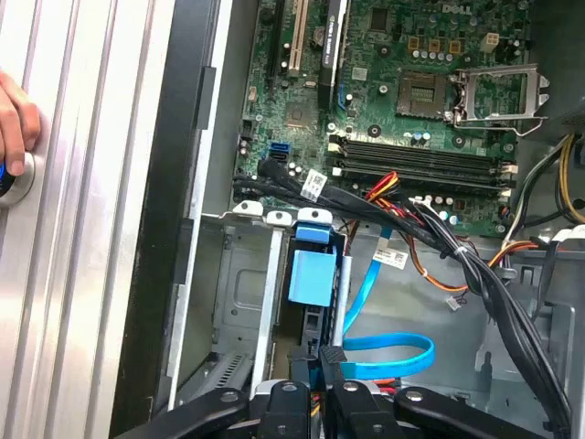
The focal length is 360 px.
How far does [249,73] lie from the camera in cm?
33.8

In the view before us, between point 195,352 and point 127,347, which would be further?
point 195,352

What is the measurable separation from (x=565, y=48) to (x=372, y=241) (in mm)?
213

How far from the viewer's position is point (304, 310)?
18.7cm

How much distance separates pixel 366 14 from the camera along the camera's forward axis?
334 millimetres

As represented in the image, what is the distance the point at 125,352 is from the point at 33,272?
0.853 feet

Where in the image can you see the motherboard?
(411, 101)

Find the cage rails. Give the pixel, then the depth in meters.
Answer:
(268, 306), 0.186 meters

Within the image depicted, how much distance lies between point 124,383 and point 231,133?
0.678ft

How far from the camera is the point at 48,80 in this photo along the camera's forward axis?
14.33 inches

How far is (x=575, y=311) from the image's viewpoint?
0.225m

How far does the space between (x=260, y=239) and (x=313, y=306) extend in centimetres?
16.1

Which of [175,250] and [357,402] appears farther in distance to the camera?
[175,250]

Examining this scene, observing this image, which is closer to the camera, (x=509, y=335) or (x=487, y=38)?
(x=509, y=335)

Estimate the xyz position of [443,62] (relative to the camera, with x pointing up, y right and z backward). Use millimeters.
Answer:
(145, 139, -325)

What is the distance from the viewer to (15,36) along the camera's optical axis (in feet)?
1.212

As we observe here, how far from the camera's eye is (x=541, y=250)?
27.4 centimetres

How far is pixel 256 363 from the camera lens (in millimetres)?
185

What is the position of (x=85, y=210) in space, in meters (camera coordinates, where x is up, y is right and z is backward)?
(0.013, -0.203, -0.357)
